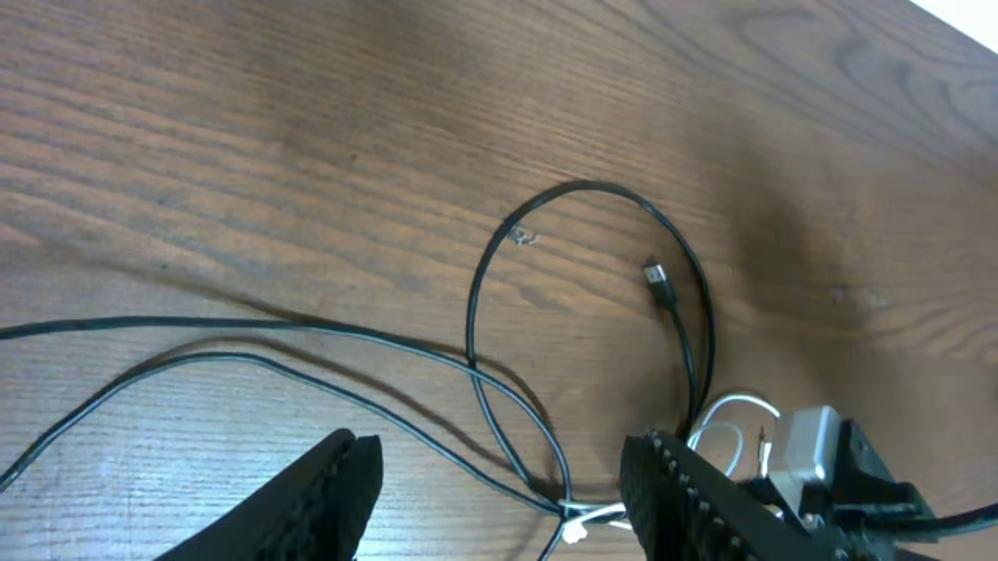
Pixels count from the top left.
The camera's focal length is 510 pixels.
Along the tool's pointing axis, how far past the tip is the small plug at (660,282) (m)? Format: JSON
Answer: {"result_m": 0.255}
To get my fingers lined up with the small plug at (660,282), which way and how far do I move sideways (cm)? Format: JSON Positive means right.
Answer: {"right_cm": 11.3}
